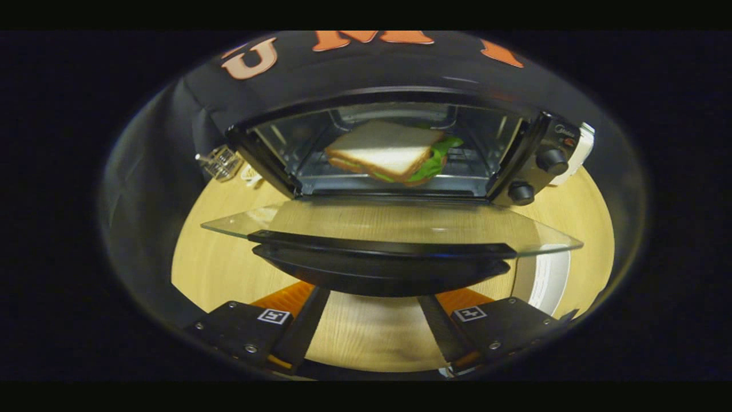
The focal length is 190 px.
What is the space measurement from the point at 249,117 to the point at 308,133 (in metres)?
0.14

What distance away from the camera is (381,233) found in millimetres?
254

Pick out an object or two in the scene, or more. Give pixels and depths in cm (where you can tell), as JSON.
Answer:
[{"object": "black handle", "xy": [383, 262]}, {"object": "toaster oven", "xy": [532, 166]}, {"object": "tabletop", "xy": [229, 269], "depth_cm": 26.0}, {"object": "sandwich", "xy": [386, 150], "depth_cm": 21.8}]

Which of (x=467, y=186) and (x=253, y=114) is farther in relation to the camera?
(x=467, y=186)

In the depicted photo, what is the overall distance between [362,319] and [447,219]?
187 mm

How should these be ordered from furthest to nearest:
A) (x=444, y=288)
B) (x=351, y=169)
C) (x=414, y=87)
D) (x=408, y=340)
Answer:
(x=351, y=169)
(x=408, y=340)
(x=414, y=87)
(x=444, y=288)

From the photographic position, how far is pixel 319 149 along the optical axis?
301 millimetres

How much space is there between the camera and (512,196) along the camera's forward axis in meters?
0.18

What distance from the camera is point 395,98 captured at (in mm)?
117

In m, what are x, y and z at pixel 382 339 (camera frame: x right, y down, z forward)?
(0.014, 0.173, 0.176)

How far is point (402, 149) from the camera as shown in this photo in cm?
21.3

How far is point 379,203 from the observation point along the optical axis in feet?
0.89

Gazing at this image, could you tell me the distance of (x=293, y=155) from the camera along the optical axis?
0.25 m

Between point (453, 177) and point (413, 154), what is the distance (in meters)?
0.07

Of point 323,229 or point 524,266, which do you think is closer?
point 524,266

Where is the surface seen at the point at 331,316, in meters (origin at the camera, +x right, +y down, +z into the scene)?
(-0.049, 0.149, 0.200)

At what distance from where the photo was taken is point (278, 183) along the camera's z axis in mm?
259

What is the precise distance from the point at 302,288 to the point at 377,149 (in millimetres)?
194
